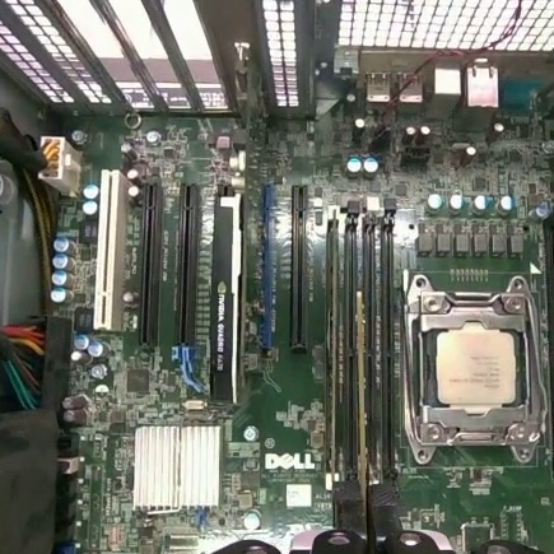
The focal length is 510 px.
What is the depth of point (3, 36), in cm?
21.7
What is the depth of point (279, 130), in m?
0.290
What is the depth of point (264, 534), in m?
0.265
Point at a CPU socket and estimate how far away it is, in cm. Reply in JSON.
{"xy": [471, 376], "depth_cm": 27.1}
